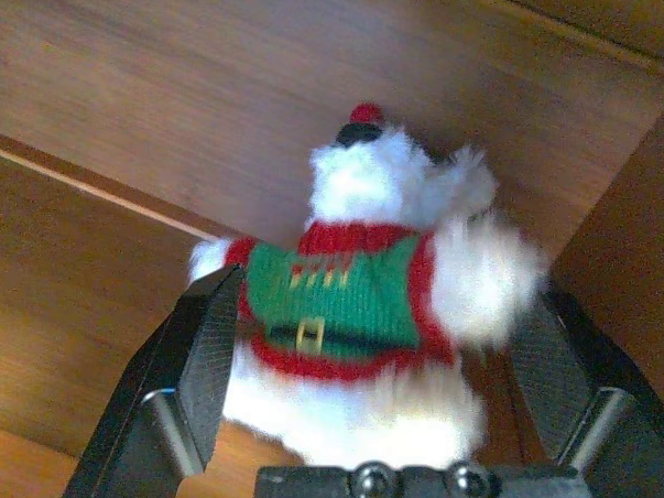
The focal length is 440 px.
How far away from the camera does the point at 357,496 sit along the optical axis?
2.48 inches

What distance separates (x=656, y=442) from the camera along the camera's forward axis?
2.56 inches

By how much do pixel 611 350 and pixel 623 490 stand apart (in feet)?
0.075

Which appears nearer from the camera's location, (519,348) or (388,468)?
(388,468)

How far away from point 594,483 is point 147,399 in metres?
0.078

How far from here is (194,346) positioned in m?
0.078

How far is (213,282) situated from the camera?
97 millimetres

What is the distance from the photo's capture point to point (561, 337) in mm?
82

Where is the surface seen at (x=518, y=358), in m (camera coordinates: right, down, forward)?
(0.042, 0.025, 0.097)

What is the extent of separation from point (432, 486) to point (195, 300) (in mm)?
56

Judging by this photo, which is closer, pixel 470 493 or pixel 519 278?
pixel 470 493

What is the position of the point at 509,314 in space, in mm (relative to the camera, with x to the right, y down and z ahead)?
(41, 15, 100)

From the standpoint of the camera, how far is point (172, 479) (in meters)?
0.076

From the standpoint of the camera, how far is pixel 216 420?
0.087 m

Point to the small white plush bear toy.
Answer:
(367, 321)

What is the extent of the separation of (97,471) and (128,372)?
1.6cm

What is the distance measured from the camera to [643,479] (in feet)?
0.221

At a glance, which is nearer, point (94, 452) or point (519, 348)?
point (94, 452)
